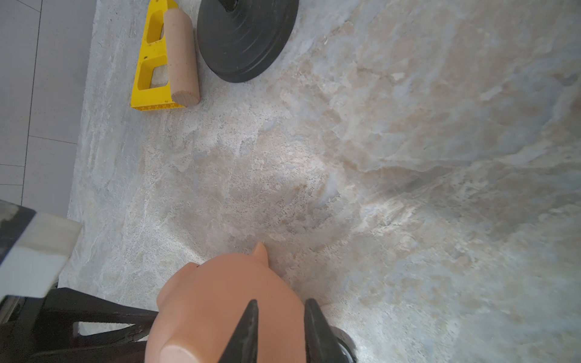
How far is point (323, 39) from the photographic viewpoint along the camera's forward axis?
17.7cm

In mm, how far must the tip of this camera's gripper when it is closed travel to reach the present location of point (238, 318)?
48

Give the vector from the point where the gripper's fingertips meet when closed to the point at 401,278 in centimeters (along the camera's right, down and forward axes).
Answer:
(8.8, 0.8, 5.5)

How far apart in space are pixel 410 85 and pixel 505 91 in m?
0.05

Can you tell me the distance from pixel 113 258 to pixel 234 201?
27.5 cm

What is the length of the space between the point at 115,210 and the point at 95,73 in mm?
242

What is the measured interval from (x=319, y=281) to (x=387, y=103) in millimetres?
146

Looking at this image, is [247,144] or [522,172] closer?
[522,172]

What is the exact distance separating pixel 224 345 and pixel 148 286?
0.24 m

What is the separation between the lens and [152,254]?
29.1 cm

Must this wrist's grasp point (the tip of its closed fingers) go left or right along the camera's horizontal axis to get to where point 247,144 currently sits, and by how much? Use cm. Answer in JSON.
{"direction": "left", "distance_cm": 3.6}

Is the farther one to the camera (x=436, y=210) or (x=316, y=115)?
(x=316, y=115)

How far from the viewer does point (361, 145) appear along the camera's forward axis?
0.16 metres

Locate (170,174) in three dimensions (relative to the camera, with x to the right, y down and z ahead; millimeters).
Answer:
(-146, -21, 271)

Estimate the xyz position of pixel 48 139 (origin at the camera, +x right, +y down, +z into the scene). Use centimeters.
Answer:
(-49.5, -10.7, 43.3)

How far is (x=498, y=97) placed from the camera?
0.416ft

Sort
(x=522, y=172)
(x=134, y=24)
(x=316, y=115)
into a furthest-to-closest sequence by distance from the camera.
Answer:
(x=134, y=24), (x=316, y=115), (x=522, y=172)

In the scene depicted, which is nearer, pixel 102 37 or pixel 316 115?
pixel 316 115

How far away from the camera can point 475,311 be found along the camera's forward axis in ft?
0.43

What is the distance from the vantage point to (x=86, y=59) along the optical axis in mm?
435

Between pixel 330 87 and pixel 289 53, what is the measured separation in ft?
0.18

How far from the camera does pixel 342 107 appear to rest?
0.17m

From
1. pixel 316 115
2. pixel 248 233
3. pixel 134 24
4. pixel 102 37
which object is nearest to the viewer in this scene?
pixel 316 115

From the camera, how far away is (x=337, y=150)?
17.1cm

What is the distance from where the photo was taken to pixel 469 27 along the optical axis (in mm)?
133

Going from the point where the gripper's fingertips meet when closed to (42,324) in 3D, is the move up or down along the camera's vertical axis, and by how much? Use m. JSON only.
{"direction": "down", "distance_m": 0.042}

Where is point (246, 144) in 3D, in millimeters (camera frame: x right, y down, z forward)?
(-36, -47, 214)
